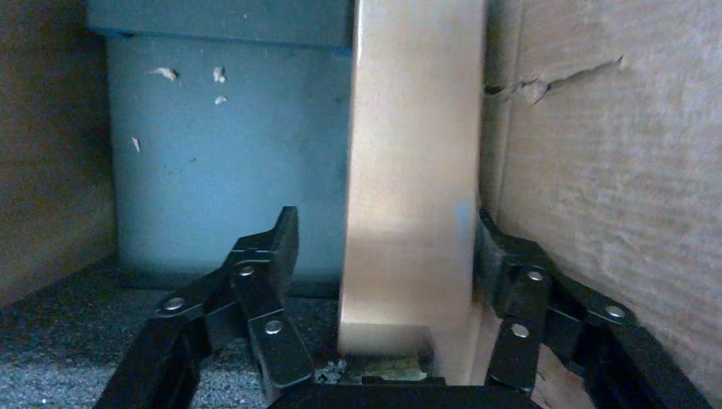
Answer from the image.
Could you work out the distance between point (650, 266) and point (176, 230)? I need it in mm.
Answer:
265 millimetres.
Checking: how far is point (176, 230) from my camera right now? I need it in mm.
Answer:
262 millimetres.
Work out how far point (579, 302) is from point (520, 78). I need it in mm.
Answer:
87 millimetres.
